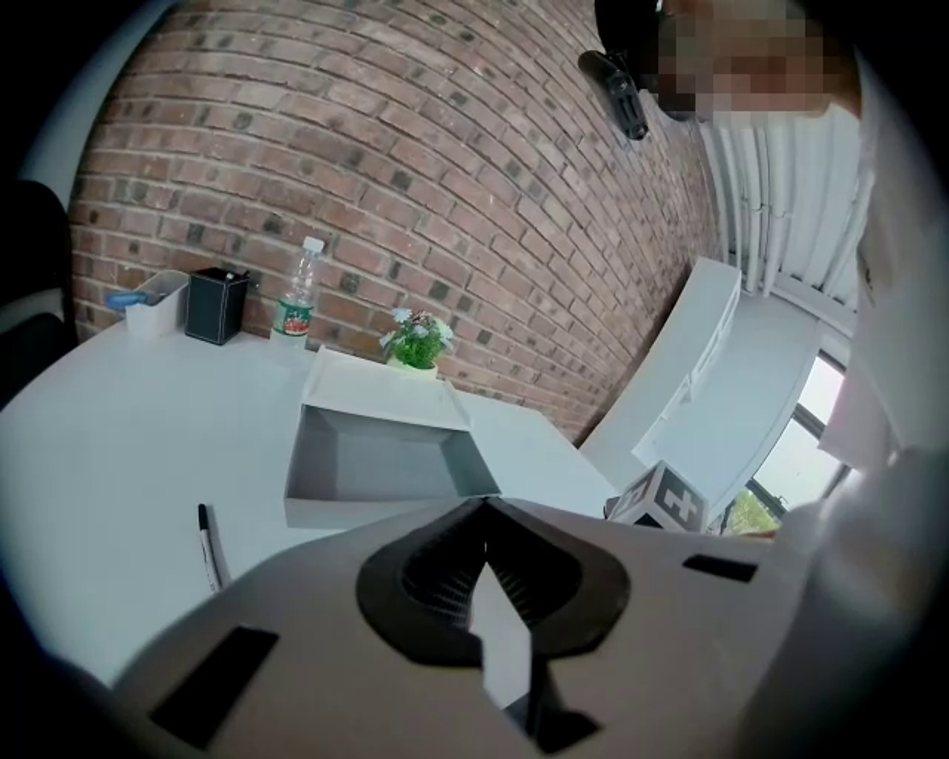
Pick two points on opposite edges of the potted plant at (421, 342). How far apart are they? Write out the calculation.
Physical size ≈ 11.4 cm
Endpoints: (388, 333), (444, 349)
Apparent size = sqrt((444 - 388)^2 + (349 - 333)^2) = 58 px
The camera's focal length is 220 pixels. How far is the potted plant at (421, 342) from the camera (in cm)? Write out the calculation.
Distance from the camera = focal length * physical size / apparent size = 220 * 11.4 / 58 = 43.2 cm
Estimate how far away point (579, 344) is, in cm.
84.4
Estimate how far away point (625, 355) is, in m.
1.062
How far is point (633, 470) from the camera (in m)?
0.962
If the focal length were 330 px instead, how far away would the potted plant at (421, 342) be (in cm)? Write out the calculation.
Distance from the camera = focal length * physical size / apparent size = 330 * 11.4 / 58 = 64.9 cm
